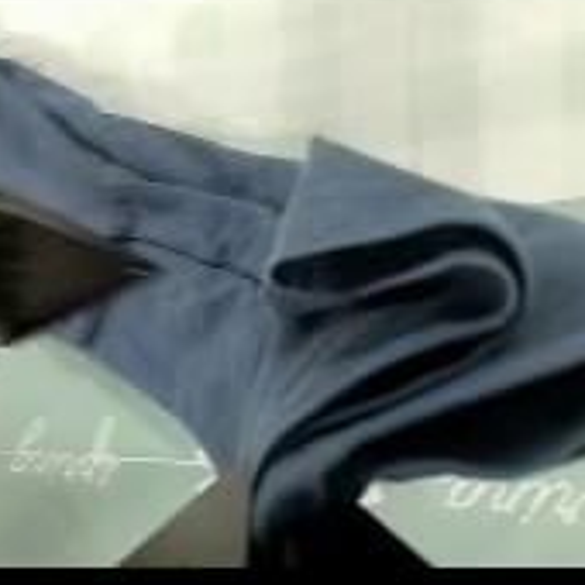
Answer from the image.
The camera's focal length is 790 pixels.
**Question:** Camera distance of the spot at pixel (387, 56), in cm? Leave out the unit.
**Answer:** 43.2

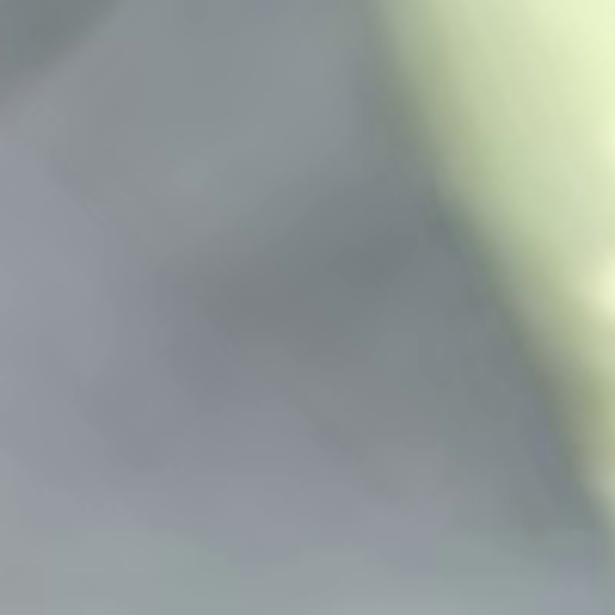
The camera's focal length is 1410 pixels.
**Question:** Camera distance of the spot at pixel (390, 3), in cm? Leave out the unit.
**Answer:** 21.2

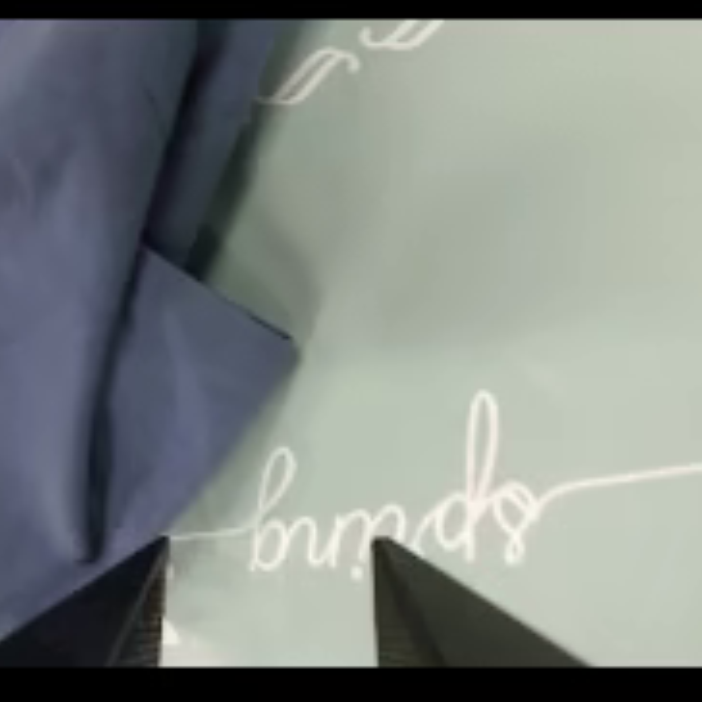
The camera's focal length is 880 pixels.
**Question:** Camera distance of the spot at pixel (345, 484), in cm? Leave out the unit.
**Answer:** 26.3

